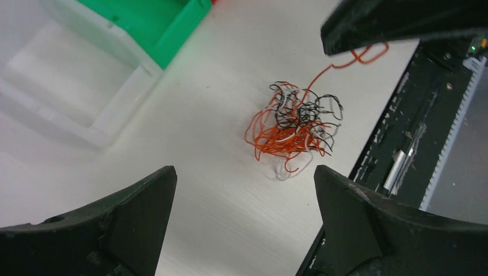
lateral correction for the white bin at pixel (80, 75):
Left
fingers to the white bin forward along the gripper's pointing direction:
0.194 m
